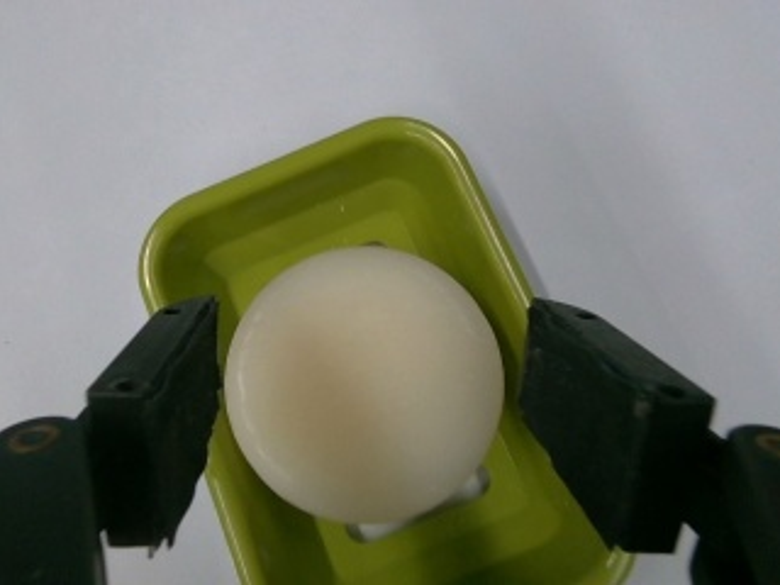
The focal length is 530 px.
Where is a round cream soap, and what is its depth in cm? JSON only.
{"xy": [364, 381], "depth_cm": 9.5}
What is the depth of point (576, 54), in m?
0.176
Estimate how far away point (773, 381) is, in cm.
15.2
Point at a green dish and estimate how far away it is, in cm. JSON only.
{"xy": [291, 232], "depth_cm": 16.0}
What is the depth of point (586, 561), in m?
0.122
